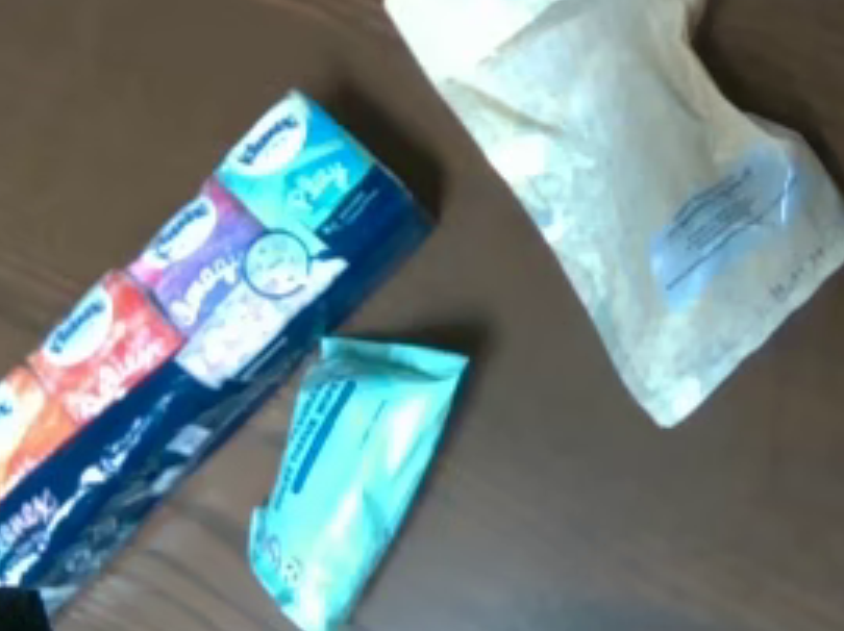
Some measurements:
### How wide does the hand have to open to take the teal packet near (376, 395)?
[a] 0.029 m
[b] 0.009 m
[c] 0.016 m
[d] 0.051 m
d

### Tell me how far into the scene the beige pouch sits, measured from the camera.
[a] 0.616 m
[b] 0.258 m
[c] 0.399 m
c

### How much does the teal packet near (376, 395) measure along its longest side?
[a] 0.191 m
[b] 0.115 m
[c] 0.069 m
b

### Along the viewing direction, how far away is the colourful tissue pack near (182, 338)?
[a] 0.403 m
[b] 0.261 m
a

